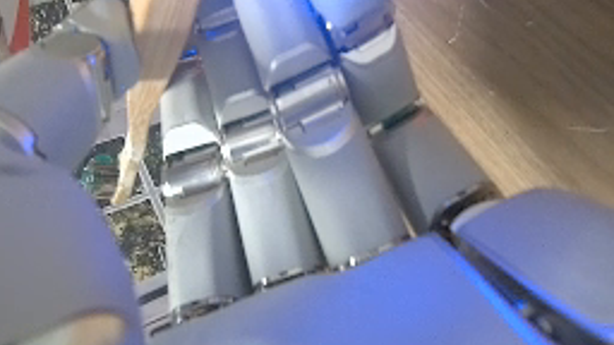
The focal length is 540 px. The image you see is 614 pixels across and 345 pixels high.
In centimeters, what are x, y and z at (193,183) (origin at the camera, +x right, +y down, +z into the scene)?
(-2.7, 0.2, 12.6)

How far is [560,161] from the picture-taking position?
0.21 metres

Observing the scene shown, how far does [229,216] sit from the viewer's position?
12.1 centimetres

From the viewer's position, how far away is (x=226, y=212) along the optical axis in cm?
12.2

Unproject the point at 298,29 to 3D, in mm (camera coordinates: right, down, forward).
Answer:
(-2, -29, 118)

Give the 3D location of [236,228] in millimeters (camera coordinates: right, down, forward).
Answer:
(-16, 11, 120)

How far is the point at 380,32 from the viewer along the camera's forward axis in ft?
0.39

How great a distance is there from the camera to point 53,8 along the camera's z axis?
947 mm

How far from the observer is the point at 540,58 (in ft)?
0.68

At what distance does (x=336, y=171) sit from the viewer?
110 millimetres

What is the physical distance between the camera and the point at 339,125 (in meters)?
0.11

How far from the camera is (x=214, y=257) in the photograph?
11.7 cm
